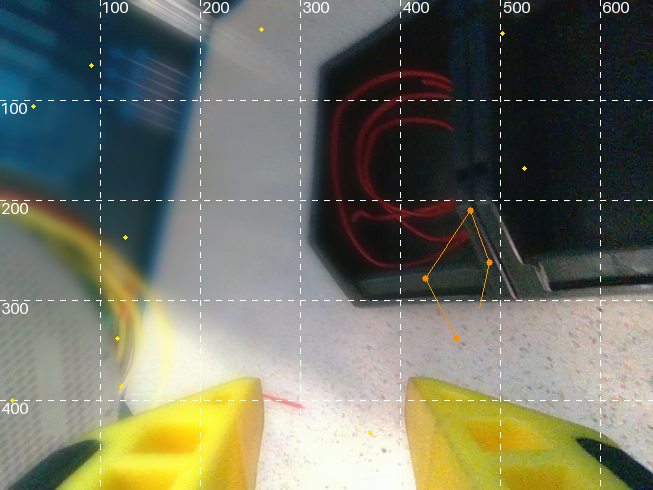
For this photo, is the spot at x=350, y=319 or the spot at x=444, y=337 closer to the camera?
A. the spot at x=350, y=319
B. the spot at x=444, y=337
B.
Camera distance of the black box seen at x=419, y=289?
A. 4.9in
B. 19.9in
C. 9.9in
C.
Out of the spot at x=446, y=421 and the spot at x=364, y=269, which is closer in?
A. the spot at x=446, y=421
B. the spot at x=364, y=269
A.
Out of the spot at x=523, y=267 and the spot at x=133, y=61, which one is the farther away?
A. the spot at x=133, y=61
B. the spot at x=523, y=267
A.
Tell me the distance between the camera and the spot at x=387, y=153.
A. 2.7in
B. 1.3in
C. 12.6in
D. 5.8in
C.
